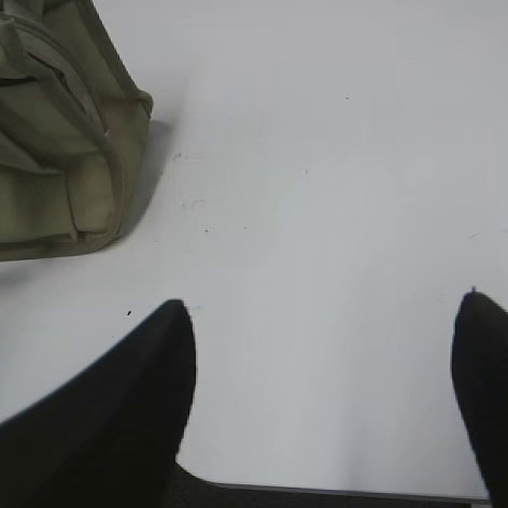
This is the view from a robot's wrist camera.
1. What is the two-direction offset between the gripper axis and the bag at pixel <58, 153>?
18.8 cm to the left / 3.6 cm down
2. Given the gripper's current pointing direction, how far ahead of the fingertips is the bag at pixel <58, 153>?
28.2 cm
